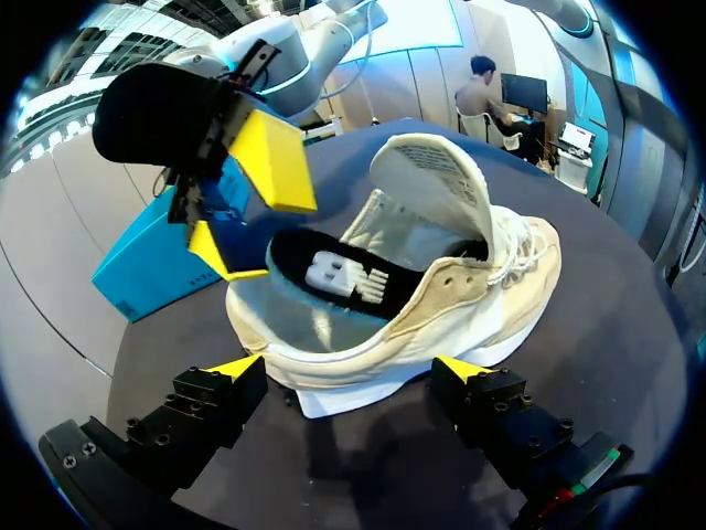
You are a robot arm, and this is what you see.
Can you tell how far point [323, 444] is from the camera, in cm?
around 14.6 cm
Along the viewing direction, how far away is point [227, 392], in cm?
around 6.3 cm
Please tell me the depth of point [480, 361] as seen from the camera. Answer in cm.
around 14.6 cm
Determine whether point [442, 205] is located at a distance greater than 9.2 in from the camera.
no
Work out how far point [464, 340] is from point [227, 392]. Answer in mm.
around 129 mm
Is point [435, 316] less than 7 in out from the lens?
yes
